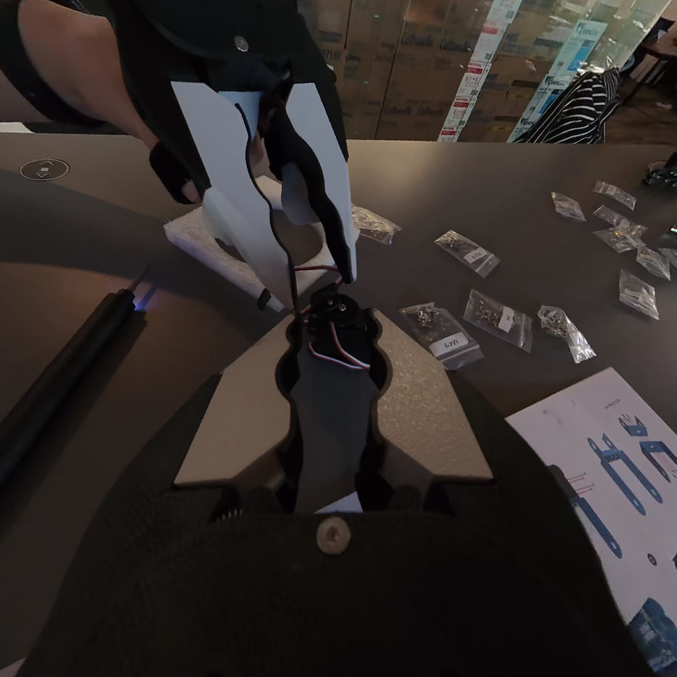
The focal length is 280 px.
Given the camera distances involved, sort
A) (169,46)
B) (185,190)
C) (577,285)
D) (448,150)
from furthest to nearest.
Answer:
(448,150)
(577,285)
(185,190)
(169,46)

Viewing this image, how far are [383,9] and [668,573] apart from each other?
2.847 meters

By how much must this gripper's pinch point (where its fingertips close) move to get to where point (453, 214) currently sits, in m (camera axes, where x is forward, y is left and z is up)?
(0.176, -0.134, 0.131)

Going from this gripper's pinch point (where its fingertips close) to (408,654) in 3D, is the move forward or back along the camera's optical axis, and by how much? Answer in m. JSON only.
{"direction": "back", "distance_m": 0.115}

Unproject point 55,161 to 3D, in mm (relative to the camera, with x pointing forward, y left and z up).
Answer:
(259, 257, 161)

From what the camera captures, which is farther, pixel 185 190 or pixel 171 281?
pixel 171 281

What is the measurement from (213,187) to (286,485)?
148mm

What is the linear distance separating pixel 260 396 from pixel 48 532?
5.28 inches

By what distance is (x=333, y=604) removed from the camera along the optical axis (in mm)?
43

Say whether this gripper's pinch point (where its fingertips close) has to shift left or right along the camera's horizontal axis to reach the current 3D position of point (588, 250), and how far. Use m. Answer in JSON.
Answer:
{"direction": "right", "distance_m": 0.301}

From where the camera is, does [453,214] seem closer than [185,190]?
No

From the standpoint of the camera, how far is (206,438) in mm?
72

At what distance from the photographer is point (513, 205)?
0.367m

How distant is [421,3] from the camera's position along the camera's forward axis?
6.249 feet

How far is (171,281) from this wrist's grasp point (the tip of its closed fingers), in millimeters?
138

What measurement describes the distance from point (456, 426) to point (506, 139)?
4122mm

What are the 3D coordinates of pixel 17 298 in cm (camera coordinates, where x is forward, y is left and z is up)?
(18.2, 20.6, 2.5)

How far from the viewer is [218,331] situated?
195 millimetres

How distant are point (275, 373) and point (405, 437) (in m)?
0.045

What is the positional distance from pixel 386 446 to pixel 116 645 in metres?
0.055

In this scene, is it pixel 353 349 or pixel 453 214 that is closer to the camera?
pixel 353 349

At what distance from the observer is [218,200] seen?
0.399ft

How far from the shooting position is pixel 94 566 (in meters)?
0.050

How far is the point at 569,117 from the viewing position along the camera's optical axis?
1393 millimetres

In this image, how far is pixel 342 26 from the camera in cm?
185.2

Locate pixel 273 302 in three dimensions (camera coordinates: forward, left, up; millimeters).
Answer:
(207, 48, 27)

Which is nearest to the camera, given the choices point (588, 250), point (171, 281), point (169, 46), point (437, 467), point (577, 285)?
point (437, 467)
